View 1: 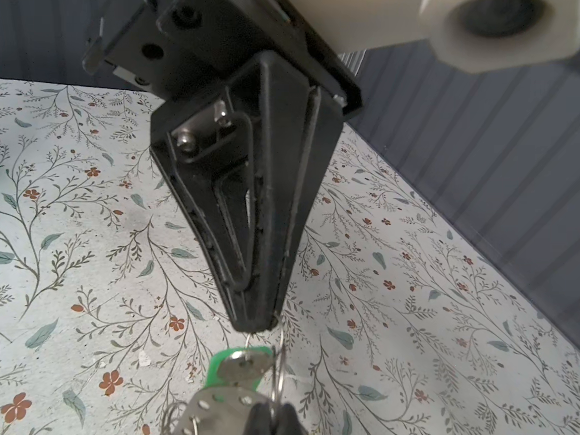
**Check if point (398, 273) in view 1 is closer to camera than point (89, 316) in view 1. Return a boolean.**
false

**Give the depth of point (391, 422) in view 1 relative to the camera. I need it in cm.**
roughly 33 cm

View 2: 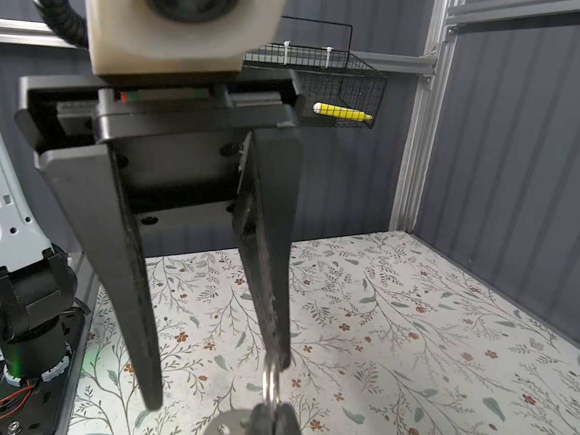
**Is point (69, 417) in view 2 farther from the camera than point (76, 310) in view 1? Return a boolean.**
true

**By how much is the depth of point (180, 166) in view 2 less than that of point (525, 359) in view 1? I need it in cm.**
32 cm

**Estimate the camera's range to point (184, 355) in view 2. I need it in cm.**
roughly 45 cm

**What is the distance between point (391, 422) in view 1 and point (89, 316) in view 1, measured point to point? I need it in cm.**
roughly 30 cm

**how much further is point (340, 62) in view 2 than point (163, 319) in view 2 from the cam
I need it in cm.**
roughly 20 cm

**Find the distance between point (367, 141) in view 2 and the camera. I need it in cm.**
roughly 83 cm

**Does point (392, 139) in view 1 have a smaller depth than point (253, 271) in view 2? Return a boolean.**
false

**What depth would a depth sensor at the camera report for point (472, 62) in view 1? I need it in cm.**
roughly 10 cm

